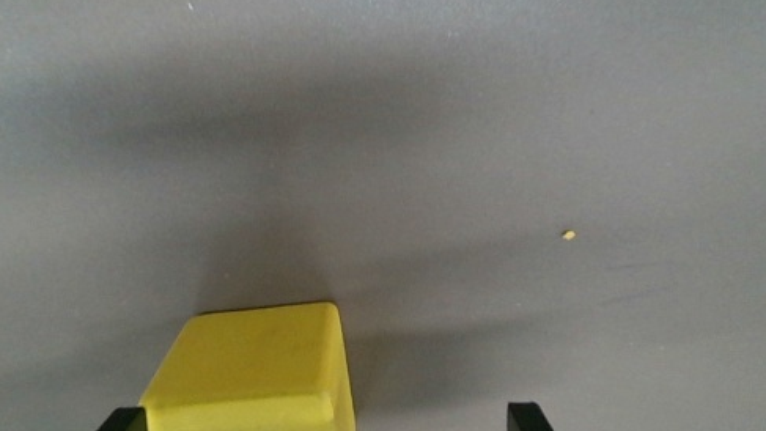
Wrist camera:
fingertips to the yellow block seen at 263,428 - 2.0 centimetres
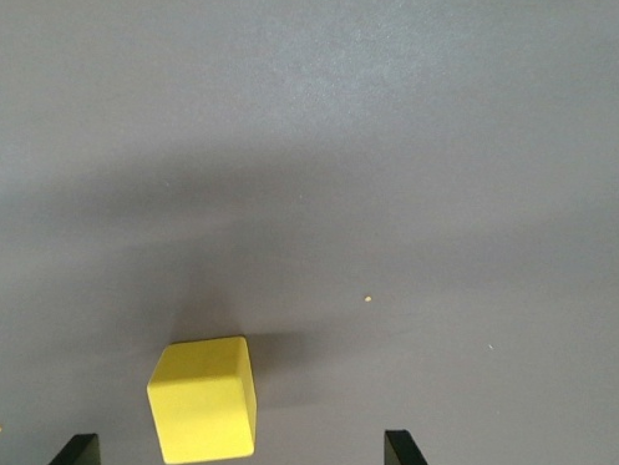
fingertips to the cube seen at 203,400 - 8.6 centimetres
